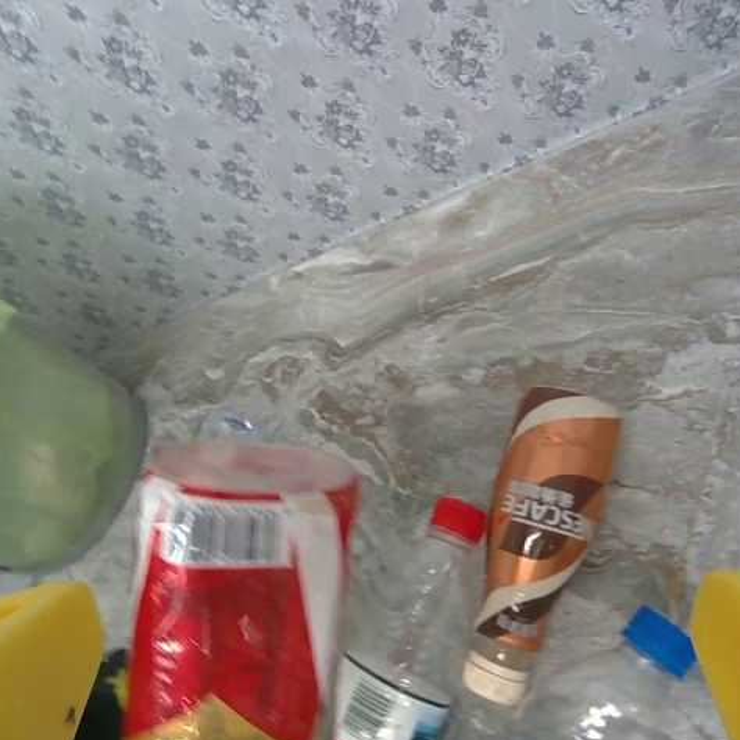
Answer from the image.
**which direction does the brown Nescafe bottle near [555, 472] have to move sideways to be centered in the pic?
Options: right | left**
left

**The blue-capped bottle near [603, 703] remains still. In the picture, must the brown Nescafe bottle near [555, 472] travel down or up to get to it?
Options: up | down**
down

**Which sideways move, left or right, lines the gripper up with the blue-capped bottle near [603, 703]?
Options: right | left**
right

